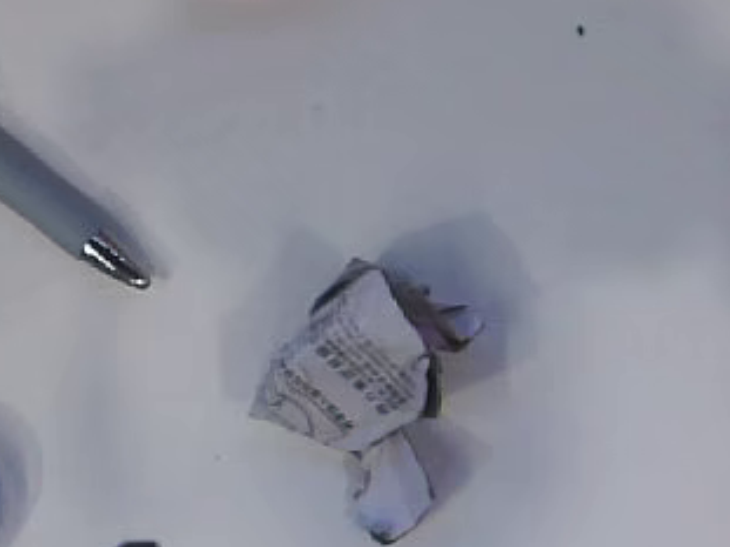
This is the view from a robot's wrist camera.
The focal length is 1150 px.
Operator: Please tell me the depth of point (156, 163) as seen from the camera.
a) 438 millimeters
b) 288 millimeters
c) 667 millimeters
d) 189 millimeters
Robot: b
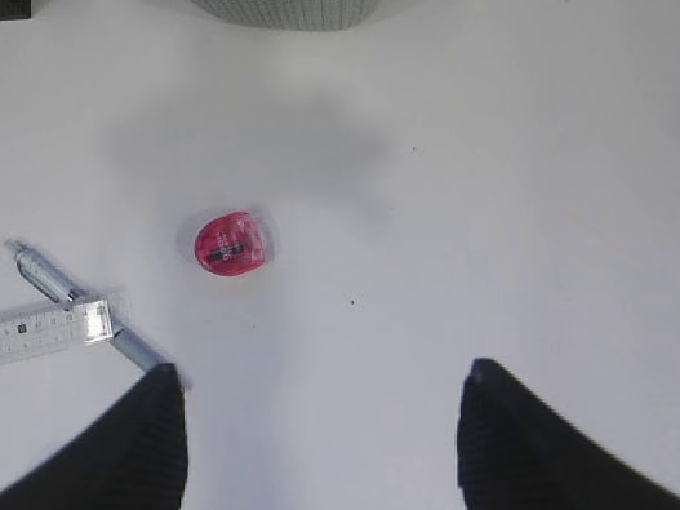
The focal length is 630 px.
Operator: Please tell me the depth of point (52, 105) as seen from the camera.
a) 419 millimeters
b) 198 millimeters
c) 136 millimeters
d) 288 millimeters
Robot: a
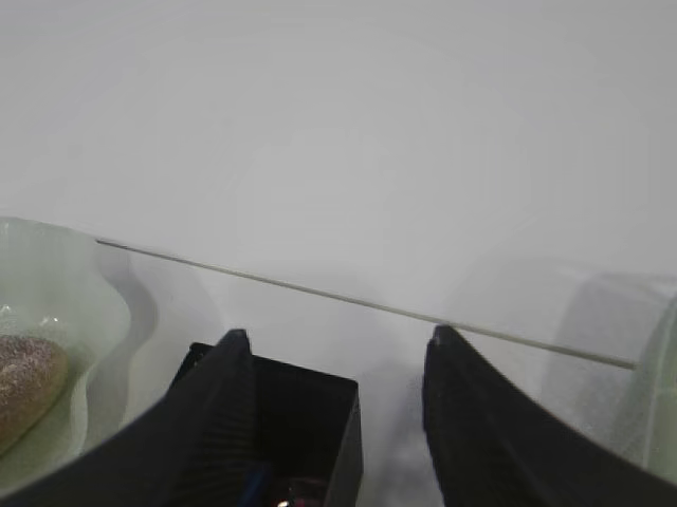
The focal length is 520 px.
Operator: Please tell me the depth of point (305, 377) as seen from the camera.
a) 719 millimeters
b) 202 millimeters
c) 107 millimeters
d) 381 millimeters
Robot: b
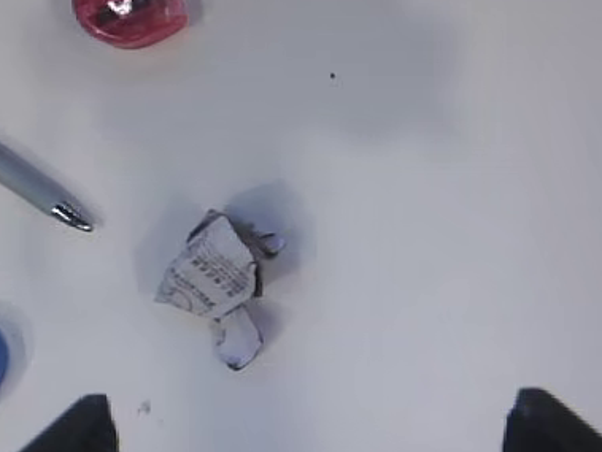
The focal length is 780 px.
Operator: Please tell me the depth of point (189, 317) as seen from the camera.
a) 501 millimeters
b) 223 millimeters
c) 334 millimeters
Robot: c
